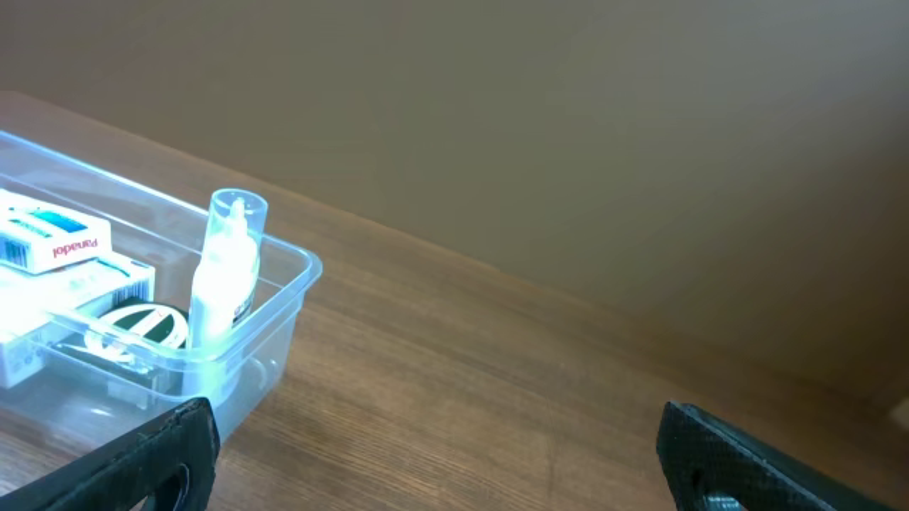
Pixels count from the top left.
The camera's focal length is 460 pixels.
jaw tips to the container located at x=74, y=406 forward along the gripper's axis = 5.4 in
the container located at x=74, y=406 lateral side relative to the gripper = left
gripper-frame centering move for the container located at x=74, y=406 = left by 8.9 in, down by 4.9 in
